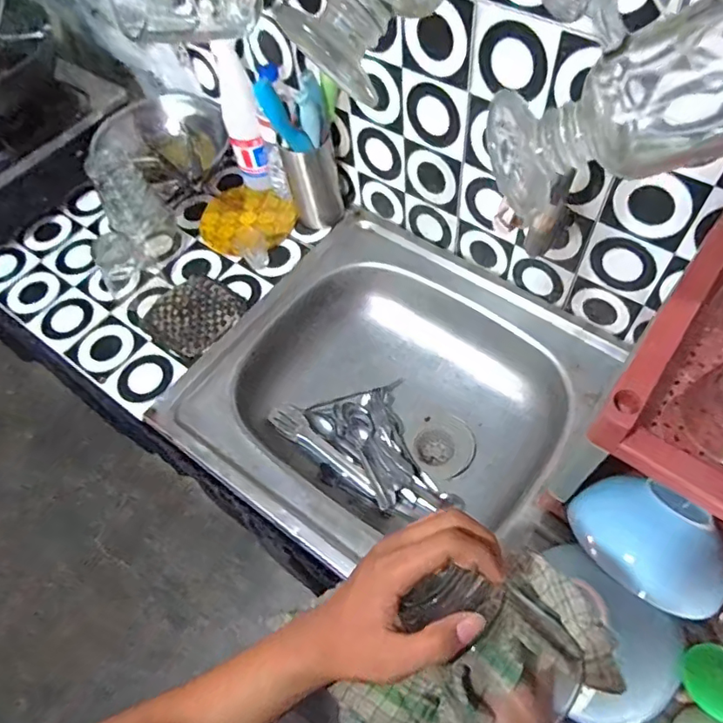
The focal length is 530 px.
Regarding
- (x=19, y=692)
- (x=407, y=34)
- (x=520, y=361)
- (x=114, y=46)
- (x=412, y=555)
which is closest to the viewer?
(x=412, y=555)

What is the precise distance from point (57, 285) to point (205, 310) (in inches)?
12.22

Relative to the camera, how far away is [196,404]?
2.635ft

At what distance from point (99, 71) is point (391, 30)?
81.4 cm

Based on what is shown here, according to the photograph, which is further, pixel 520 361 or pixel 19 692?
pixel 19 692

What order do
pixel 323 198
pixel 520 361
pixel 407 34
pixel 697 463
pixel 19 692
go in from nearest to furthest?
1. pixel 697 463
2. pixel 407 34
3. pixel 520 361
4. pixel 323 198
5. pixel 19 692

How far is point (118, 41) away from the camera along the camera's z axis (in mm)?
1166

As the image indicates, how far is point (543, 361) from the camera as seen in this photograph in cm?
82.0

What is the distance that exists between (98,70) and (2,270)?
0.49m

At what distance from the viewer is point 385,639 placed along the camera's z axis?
0.977 ft

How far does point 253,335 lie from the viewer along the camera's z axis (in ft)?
2.83

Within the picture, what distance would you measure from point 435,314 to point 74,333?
0.62m

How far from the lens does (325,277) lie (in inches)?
36.14

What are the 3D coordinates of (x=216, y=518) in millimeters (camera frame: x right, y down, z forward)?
(-449, 493, 1651)

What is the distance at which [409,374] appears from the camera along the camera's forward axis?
92.9 centimetres

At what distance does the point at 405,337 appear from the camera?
93.9 cm

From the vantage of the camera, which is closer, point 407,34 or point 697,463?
point 697,463

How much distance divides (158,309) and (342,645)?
29.08 inches

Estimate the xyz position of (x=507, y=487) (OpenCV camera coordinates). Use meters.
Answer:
(0.218, 0.187, 0.761)

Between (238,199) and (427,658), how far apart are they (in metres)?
0.92

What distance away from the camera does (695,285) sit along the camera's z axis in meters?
0.47

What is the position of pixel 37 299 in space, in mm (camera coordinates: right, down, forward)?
(-582, -111, 995)

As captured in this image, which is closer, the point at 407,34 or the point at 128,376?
the point at 407,34
